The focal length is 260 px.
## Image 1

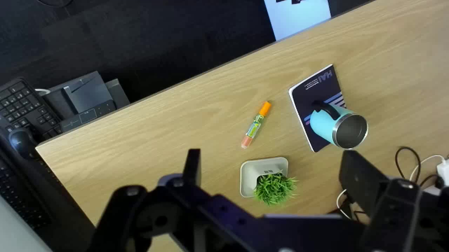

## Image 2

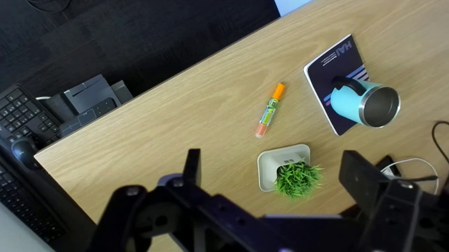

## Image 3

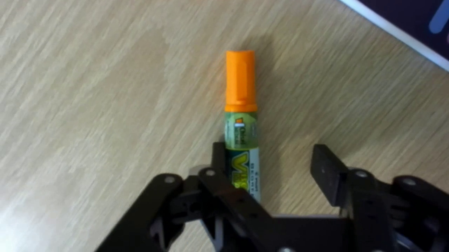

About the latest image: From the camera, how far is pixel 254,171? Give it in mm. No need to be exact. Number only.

163

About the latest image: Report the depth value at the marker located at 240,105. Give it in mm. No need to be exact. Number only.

156

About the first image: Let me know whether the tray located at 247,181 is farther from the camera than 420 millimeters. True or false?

true

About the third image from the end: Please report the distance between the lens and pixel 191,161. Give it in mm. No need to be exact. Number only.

136

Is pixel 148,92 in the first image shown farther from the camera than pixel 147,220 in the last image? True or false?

true

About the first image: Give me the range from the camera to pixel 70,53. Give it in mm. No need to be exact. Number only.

1259

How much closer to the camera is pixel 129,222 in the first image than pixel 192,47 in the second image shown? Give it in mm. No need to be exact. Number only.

1240

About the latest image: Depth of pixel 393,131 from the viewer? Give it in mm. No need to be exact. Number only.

175

